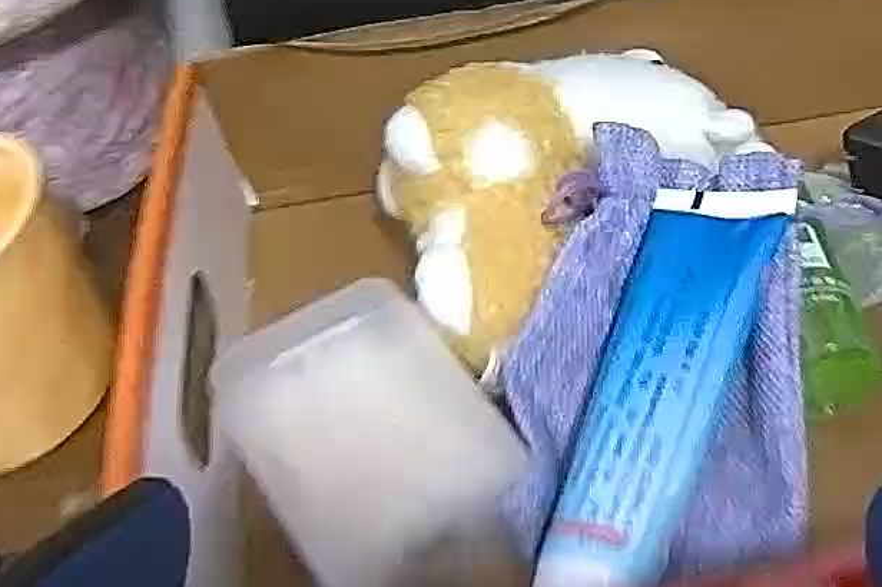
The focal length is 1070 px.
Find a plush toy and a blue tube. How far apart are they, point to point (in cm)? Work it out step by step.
Plush toy: pixel (481, 146), depth ≈ 31.5 cm
Blue tube: pixel (703, 256), depth ≈ 30.3 cm
Gap in the image plane ≈ 7.1 cm
Depth gap = 31.5 - 30.3 = 1.2 cm
Straight-line distance = sqrt(gap in the image plane^2 + depth gap^2) = sqrt(7.1^2 + 1.2^2) = 7.2 cm
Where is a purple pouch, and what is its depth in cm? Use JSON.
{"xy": [743, 514], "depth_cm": 26.2}
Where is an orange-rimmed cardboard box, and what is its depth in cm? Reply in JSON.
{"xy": [258, 218], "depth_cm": 39.1}
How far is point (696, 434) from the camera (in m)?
0.266
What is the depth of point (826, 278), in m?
0.301
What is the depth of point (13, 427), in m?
0.310
